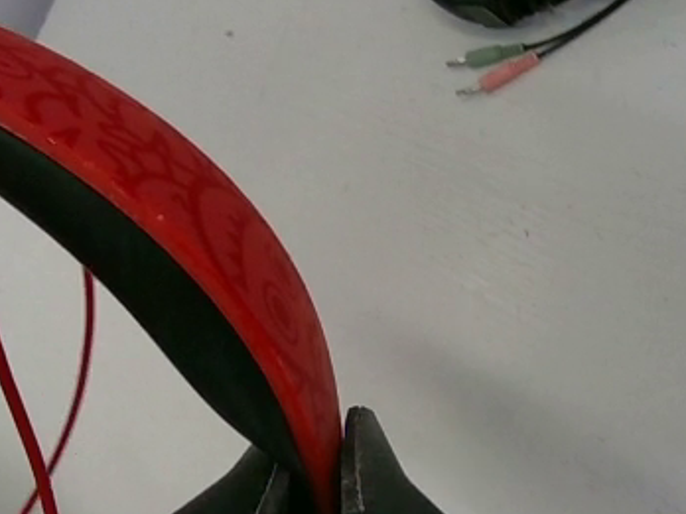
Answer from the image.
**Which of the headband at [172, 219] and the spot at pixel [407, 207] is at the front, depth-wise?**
headband at [172, 219]

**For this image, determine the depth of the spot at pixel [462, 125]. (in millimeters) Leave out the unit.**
436

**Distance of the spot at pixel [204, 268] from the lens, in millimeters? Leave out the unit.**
96

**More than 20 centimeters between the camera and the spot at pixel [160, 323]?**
No

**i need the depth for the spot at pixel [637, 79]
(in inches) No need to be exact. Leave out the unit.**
15

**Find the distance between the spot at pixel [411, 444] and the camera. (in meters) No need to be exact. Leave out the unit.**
0.39

